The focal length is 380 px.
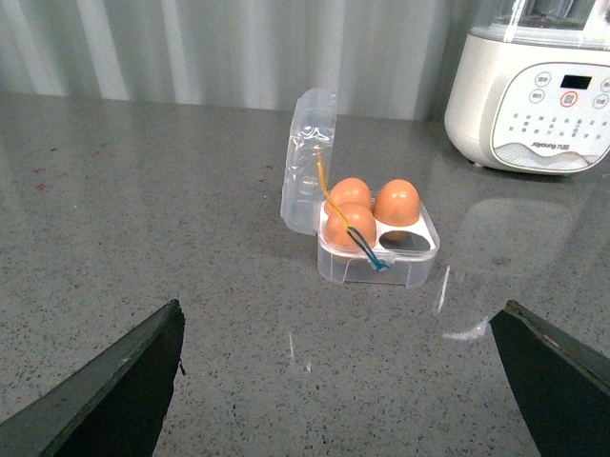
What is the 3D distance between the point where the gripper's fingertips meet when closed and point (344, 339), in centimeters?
17.6

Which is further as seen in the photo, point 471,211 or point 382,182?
point 382,182

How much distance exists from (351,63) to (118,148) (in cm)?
44.0

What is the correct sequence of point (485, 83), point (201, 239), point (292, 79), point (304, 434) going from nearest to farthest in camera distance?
point (304, 434)
point (201, 239)
point (485, 83)
point (292, 79)

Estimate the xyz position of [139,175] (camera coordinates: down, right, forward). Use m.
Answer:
(-0.074, -0.207, 0.477)

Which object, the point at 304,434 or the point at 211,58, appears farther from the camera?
the point at 211,58

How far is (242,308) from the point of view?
0.947ft

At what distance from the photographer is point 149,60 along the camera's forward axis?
733 millimetres

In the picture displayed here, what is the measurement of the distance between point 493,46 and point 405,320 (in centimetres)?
39.0

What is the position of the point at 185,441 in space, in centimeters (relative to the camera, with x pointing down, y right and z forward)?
(11.2, -6.4, 20.3)

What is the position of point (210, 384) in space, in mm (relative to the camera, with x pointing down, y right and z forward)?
(92, -58, 233)

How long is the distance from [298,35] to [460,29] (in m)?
0.290

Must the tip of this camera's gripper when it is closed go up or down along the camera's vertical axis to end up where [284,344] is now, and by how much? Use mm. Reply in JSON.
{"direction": "down", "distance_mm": 54}

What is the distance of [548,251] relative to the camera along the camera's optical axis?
377 mm

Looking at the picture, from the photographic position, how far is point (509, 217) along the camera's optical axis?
43.3 centimetres

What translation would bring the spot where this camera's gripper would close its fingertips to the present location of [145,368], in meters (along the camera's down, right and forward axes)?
(0.007, -0.042, -0.023)

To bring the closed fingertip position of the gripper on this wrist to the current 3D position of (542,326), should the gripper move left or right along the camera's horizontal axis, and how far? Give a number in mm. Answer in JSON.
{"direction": "right", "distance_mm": 46}

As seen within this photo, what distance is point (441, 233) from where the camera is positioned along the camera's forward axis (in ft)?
1.299

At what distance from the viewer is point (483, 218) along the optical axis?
1.405ft

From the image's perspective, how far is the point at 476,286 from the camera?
32.6cm

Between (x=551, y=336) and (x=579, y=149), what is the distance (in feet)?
1.704

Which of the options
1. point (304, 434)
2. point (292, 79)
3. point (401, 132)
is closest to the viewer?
point (304, 434)

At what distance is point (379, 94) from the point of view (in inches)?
29.16

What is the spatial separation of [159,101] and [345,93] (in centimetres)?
37.9

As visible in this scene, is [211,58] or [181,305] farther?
[211,58]

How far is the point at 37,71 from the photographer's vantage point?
757 millimetres

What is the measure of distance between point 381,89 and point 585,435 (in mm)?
742
